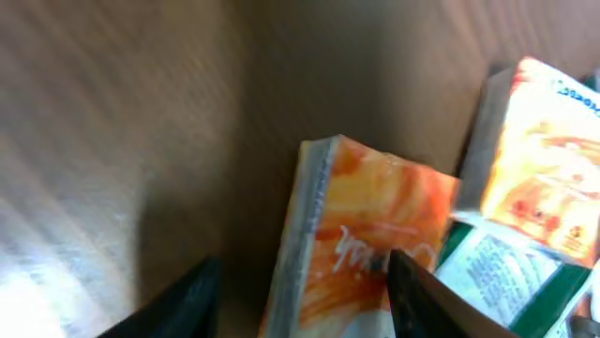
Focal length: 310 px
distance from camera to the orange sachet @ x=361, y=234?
8.7 centimeters
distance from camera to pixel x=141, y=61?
8.9 centimeters
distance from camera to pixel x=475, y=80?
14.5 centimeters
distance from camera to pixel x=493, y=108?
13.5 centimeters
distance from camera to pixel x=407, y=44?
12.8 centimeters
